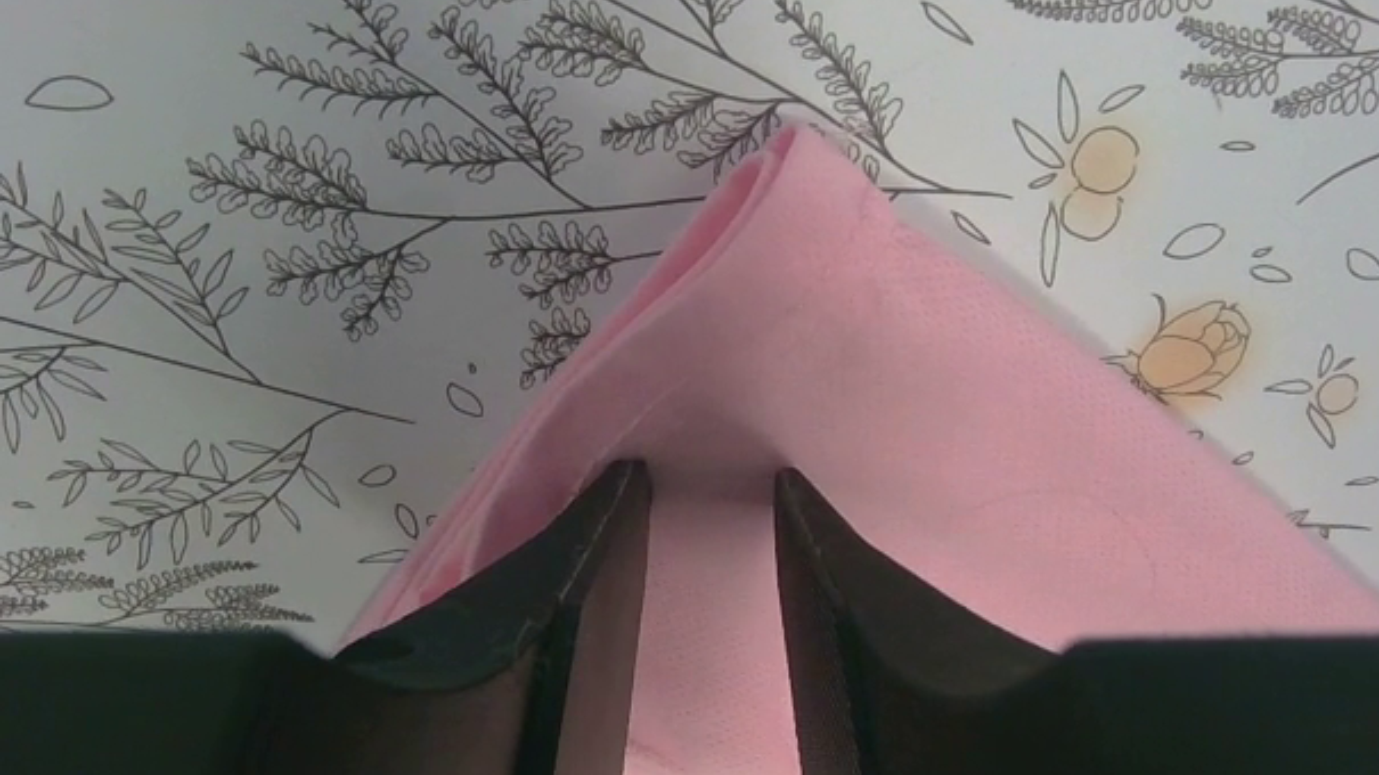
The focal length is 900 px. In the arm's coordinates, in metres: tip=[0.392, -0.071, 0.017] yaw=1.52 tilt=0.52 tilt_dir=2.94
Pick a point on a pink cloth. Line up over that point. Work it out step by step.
Pink cloth: at (803, 333)
Going straight down, the gripper lands at: (702, 481)
Error right in the picture ≈ 0.016 m
Error up in the picture ≈ 0.026 m
Picture right, in the arm's axes = (cos(yaw), sin(yaw)) = (cos(1.52), sin(1.52)) = (0.051, 0.999)
Picture up, in the arm's axes = (-sin(yaw), cos(yaw)) = (-0.999, 0.051)
Move = error right × picture right + error up × picture up = 0.016 × (0.051, 0.999) + 0.026 × (-0.999, 0.051) = (-0.025, 0.017) m
New position = tip + move = (0.392, -0.071) + (-0.025, 0.017) = (0.367, -0.054) m
Distance to move = √((-0.025)² + 0.017²) = 0.030 m
Lined up before moving (within 0.02 m)? 0.030 ≥ 0.02, so no
